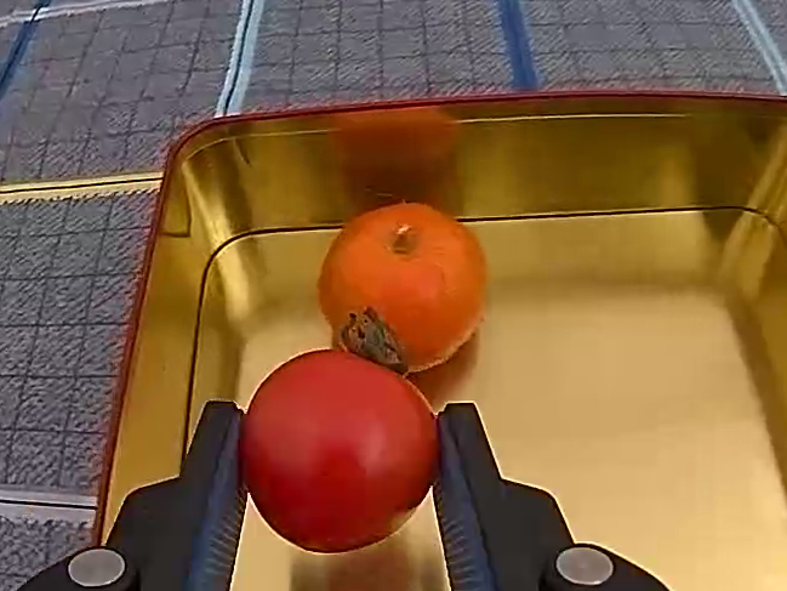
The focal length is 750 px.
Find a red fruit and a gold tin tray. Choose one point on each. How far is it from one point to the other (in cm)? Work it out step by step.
Red fruit: pixel (336, 437), depth ≈ 10.1 cm
Gold tin tray: pixel (700, 354), depth ≈ 18.3 cm
Offset across the image ≈ 9.7 cm
Depth offset = 18.3 - 10.1 = 8.2 cm
Distance = √(offset across the image² + depth offset²) = √(9.7² + 8.2²) = 12.7 cm
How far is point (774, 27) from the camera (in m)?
0.26
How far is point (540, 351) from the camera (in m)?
0.19
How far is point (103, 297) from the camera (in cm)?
21.3
